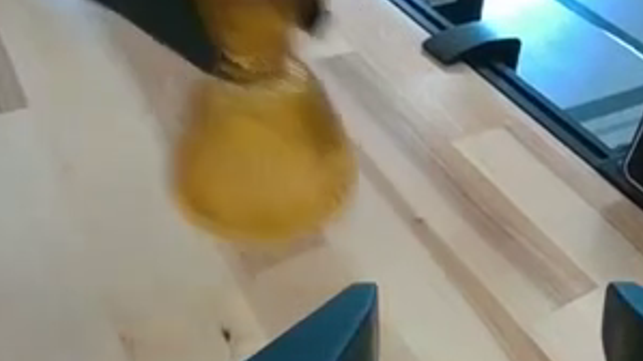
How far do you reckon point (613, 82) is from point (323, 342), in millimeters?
About 2138 millimeters, straight-line.
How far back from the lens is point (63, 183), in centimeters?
Point (63, 183) sits about 34.1 centimeters away.
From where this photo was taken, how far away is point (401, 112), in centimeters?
Point (401, 112) sits about 38.5 centimeters away.
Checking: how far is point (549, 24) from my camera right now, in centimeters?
Depth: 227.9 centimeters.
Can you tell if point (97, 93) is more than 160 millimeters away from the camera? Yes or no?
Yes.
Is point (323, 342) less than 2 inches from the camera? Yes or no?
No.
